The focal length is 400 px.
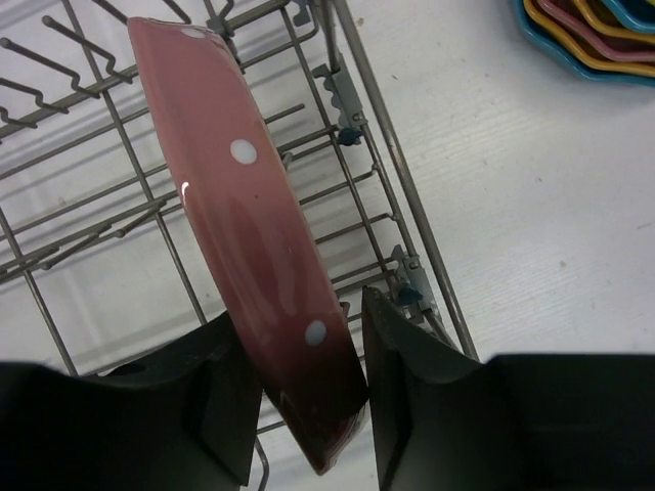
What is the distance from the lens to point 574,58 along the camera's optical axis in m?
0.254

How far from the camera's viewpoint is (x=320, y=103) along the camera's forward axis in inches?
11.24

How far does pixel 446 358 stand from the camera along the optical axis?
0.080 metres

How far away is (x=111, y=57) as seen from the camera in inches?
10.72

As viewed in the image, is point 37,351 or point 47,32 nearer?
point 47,32

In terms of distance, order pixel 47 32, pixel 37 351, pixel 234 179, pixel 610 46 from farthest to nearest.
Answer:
pixel 37 351
pixel 47 32
pixel 610 46
pixel 234 179

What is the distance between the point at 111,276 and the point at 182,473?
281 mm

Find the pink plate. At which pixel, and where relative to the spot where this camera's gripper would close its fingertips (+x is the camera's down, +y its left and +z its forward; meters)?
[260,256], offset (-0.015, 0.010, -0.058)

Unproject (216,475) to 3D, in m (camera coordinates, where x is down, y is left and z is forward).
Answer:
(0.047, 0.024, 0.083)

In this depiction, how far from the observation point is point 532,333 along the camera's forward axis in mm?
291

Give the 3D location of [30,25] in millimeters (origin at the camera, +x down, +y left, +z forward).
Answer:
(-156, 207, 274)

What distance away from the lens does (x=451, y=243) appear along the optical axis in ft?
0.950

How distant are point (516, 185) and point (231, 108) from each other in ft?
0.805

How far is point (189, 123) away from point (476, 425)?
8.1 centimetres

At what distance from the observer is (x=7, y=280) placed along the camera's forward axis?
30.6 cm

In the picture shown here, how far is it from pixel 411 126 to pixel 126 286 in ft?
0.811

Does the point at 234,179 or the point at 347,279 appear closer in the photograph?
the point at 234,179

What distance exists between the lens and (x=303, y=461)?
0.314 metres
